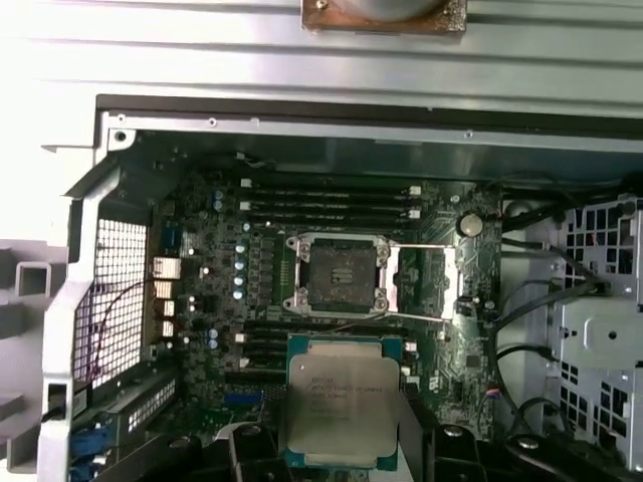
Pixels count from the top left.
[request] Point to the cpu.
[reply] <341, 403>
